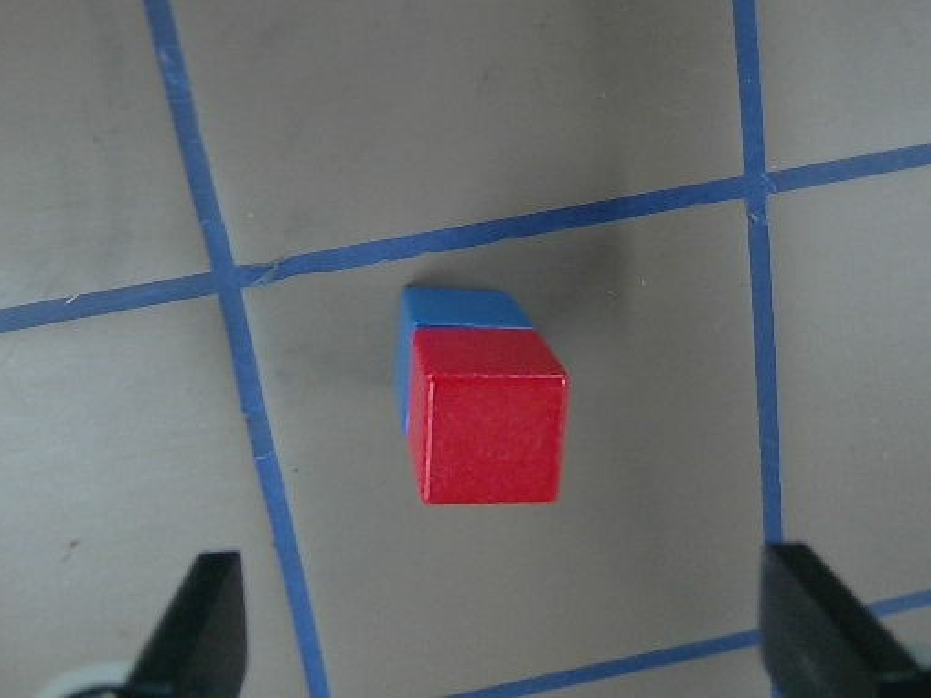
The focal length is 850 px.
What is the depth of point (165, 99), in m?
0.340
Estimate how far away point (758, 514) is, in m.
0.422
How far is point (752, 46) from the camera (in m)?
0.362
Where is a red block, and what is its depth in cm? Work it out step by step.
Pixel: (489, 391)
Opposite edges: (487, 329), (487, 503)
Span in pixels = 503 − 329 = 174 px
Actual span ≈ 6.3 cm
Distance = focal length × actual span / span in pixels = 850 × 6.3 / 174 = 30.8 cm
